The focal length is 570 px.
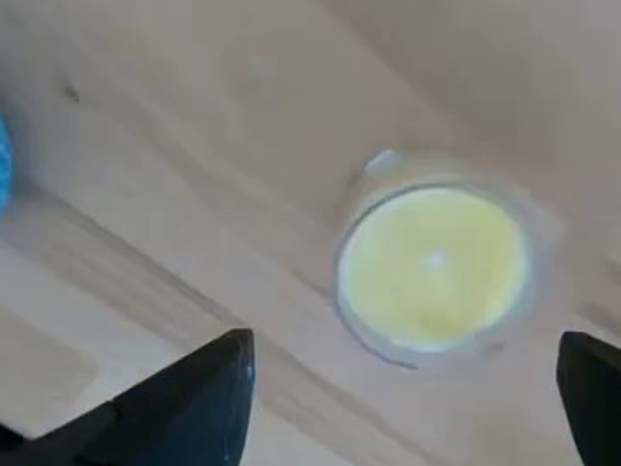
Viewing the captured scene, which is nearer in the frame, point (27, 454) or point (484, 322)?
point (27, 454)

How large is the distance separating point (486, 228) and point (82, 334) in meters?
0.140

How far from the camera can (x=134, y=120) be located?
0.564ft

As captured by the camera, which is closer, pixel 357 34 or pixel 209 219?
pixel 357 34

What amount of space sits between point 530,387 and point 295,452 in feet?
0.293

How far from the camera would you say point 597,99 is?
0.525 ft

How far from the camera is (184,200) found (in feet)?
0.589

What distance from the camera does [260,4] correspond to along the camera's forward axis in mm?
158

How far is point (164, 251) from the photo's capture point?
18.6 cm

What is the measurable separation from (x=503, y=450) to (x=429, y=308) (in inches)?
3.76

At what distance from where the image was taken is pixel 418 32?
158mm

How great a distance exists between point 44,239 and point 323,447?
11.9cm

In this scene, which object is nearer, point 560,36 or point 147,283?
point 560,36

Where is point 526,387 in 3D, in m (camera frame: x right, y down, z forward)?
(0.077, 0.055, 0.195)

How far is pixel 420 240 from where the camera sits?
5.51 inches

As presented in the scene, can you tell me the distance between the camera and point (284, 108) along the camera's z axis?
16.7 cm

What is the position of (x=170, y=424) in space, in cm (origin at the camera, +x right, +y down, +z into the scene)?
(-1.7, 2.3, 7.0)

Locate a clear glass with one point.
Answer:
(433,274)
